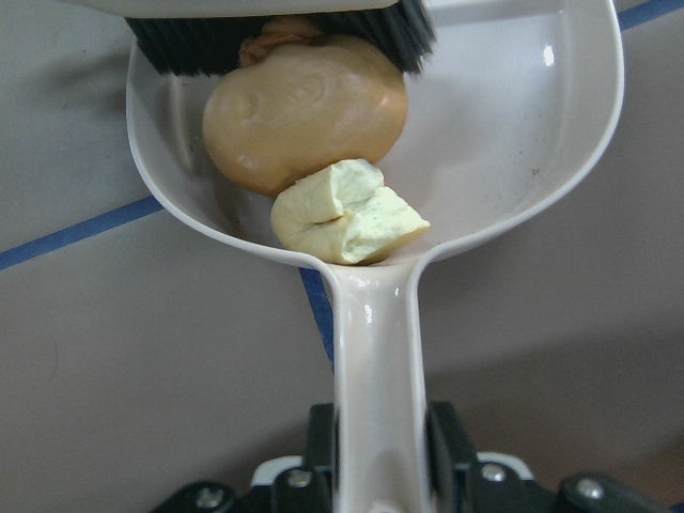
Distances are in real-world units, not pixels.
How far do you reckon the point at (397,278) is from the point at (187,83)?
Roughly 16.2 centimeters
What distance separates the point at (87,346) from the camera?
Roughly 28.0 centimeters
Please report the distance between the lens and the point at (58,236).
Roughly 29.0 centimeters
